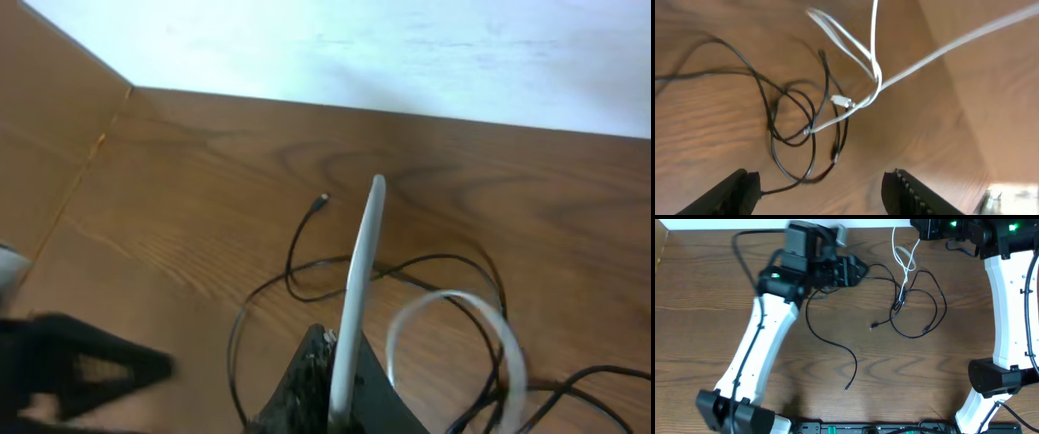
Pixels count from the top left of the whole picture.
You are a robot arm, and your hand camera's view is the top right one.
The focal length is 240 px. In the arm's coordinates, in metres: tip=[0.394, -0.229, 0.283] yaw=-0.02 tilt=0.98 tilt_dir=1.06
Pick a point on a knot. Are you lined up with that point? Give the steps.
Knot: pixel (812, 122)
Going straight down, the gripper lands at: (697, 185)
Error right in the image ~ 0.182 m
Error up in the image ~ 0.120 m
Image right, in the arm's axes = (cos(yaw), sin(yaw)) = (cos(-0.02), sin(-0.02)) = (1.000, -0.020)
Image up, in the arm's axes = (-sin(yaw), cos(yaw)) = (0.020, 1.000)
Move = error right * image right + error up * image up = 0.182 * (1.000, -0.020) + 0.120 * (0.020, 1.000) = (0.184, 0.116) m
Goal = tip + move = (0.394, -0.229) + (0.184, 0.116) = (0.578, -0.113) m
Length of the move = sqrt(0.184**2 + 0.116**2) = 0.218 m
Lined up (within 0.02 m)? 0.218 >= 0.02, so no
